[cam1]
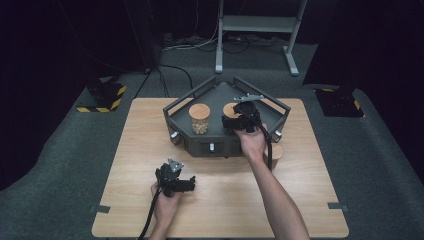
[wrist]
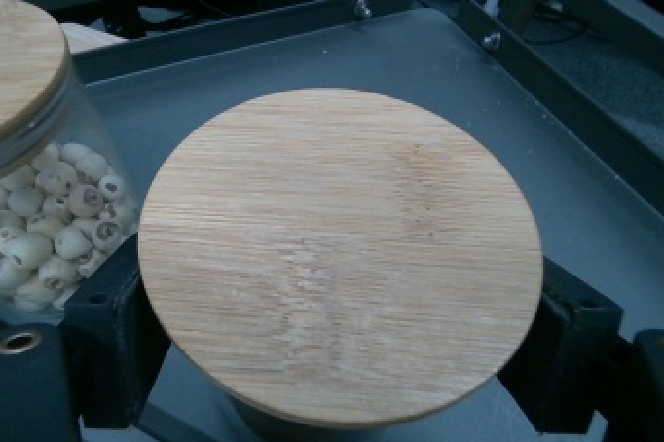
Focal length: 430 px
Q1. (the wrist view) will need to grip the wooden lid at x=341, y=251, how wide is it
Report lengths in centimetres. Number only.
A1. 6.2

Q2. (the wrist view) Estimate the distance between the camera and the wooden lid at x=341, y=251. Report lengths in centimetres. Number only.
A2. 6.5

